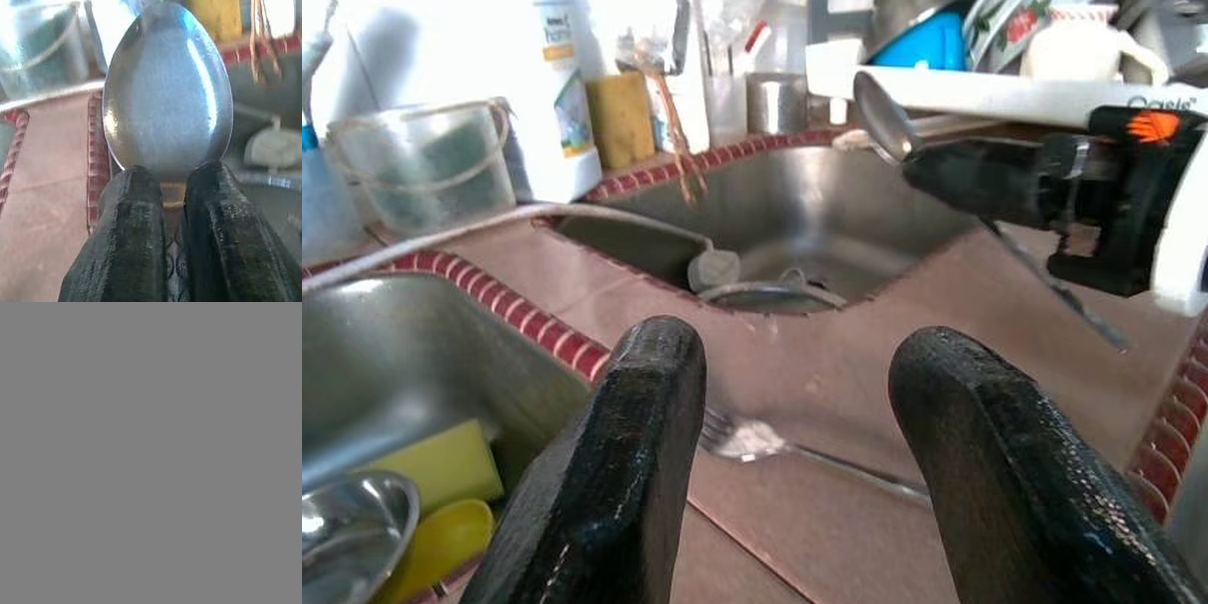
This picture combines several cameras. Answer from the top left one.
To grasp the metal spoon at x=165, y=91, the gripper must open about 37 mm.
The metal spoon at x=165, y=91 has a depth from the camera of 115 mm.
